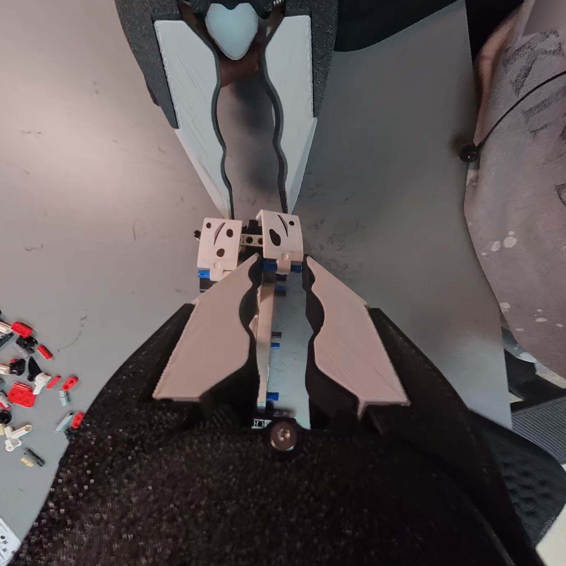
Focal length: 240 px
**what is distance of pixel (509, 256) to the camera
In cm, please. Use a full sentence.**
Pixel (509, 256) sits 19.7 cm from the camera.

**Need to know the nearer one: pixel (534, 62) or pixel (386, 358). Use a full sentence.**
Weighing pixel (534, 62) against pixel (386, 358) for camera distance, the nearer is pixel (386, 358).

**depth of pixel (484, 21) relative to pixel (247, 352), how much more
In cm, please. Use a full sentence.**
The additional distance from the camera to pixel (484, 21), beyond pixel (247, 352), is 12.6 cm.

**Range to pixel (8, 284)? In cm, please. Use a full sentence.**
The distance between the camera and pixel (8, 284) comes out to 22.5 cm.

